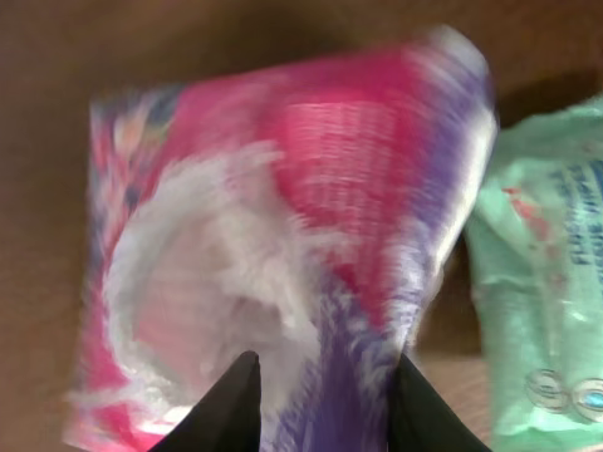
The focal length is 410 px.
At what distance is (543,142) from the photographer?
0.454 feet

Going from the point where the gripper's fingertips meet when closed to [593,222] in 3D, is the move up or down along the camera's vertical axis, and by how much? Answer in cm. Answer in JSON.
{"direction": "up", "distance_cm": 3.6}

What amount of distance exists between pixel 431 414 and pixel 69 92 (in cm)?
20.3

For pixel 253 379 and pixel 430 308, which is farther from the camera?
pixel 430 308

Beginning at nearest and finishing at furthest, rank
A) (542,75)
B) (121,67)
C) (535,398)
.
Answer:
(535,398), (542,75), (121,67)

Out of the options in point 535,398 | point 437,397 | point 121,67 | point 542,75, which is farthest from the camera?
point 121,67

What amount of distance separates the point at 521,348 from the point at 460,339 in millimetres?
35

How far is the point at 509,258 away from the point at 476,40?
91 millimetres

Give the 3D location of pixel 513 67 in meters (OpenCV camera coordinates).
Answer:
(0.087, -0.065, 0.162)

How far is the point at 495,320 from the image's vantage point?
143mm

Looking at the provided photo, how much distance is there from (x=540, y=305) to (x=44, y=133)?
0.728 feet

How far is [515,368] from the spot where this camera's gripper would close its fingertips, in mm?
83

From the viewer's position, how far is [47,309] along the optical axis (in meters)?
0.198

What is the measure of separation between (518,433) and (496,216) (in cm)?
7.5

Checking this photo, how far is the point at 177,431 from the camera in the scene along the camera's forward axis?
62 mm

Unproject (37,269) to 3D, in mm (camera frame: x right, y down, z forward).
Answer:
(-126, 21, 198)

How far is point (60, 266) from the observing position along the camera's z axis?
0.196m

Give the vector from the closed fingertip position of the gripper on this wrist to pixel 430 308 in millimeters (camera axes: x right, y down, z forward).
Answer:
(51, 0, 76)

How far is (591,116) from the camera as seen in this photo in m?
0.136

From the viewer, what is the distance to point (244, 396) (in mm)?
76

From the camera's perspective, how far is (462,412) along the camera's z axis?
171 millimetres

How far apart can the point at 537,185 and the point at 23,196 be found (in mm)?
221

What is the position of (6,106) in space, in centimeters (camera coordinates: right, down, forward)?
(-13.9, -5.7, 19.6)

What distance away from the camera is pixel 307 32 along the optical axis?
0.174 m

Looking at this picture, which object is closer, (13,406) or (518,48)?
(518,48)

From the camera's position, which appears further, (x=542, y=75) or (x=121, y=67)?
(x=121, y=67)

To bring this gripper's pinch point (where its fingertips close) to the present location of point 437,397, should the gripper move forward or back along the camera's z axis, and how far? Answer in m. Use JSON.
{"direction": "back", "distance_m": 0.024}
